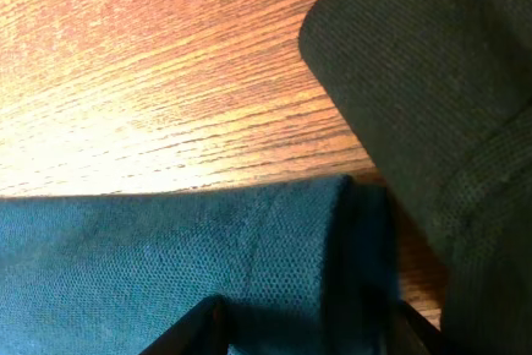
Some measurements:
Q1. Forward gap along the gripper's axis between gripper tips and the fabric located at column 59, row 278?
(A) 0.7 centimeters
(B) 1.3 centimeters
(C) 0.3 centimeters
(D) 2.6 centimeters
A1. D

Q2. Test item: indicate whether the fabric located at column 59, row 278 is located left or right of the gripper.
(A) right
(B) left
A2. B

